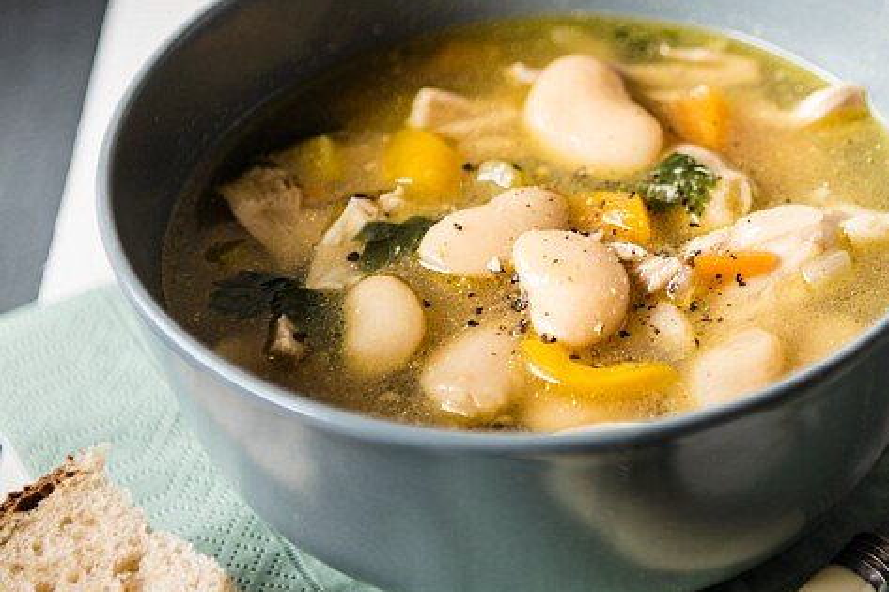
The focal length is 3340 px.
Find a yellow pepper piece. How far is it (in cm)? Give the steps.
Location: (596, 376)
Endpoints: (523, 359), (673, 386)
Apparent size = sqrt((673 - 523)^2 + (386 - 359)^2) = 152 px
Real size: about 2.6 cm
Distance from the camera = focal length * real size / apparent size = 3340 * 2.6 / 152 = 57.1 cm
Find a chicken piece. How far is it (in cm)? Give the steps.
Location: (775, 235)
Endpoints: (685, 249), (839, 228)
Apparent size = sqrt((839 - 685)^2 + (249 - 228)^2) = 155 px
Real size: about 2.8 cm
Distance from the camera = focal length * real size / apparent size = 3340 * 2.8 / 155 = 60.3 cm
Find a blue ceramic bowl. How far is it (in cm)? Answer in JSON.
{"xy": [591, 474], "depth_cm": 53.0}
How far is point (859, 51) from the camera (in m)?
0.642
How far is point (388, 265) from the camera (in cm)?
60.6
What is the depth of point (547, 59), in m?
0.662
